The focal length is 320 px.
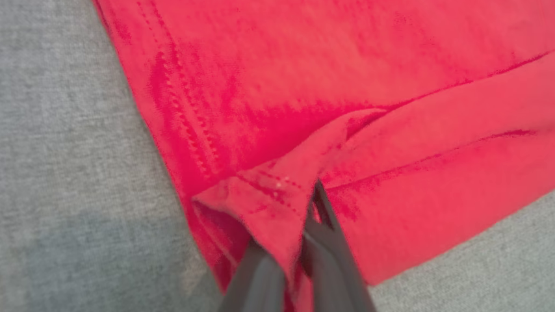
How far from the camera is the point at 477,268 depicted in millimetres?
138

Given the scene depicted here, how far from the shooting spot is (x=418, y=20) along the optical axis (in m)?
0.142

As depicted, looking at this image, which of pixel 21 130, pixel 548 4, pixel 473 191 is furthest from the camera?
pixel 548 4

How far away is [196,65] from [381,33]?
0.080 m

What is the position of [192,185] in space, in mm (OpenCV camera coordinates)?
(-26, 9, 98)

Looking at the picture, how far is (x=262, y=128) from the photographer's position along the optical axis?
0.356 feet

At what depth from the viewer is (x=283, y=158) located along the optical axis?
0.319ft

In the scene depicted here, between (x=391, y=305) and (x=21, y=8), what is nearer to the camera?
(x=21, y=8)

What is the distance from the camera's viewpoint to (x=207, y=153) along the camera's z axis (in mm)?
101

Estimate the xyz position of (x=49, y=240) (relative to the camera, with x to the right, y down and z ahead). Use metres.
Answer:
(-0.062, 0.023, 0.085)

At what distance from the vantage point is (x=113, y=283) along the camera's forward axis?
89 mm

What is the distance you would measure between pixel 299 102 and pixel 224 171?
3.7cm

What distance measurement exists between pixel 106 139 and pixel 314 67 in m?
0.075

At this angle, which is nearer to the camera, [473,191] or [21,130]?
[21,130]

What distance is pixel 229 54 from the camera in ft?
0.360

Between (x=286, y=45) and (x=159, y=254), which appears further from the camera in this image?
(x=286, y=45)

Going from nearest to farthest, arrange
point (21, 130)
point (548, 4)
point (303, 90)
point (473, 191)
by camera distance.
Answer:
point (21, 130) < point (303, 90) < point (473, 191) < point (548, 4)

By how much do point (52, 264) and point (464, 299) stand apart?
0.511ft

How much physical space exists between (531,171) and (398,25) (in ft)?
0.345

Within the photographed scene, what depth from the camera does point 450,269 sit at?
132mm

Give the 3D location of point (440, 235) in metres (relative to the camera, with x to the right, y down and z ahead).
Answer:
(0.070, 0.034, 0.130)

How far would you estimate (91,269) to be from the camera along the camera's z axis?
8.7 centimetres

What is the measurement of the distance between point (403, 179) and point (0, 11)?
0.146m
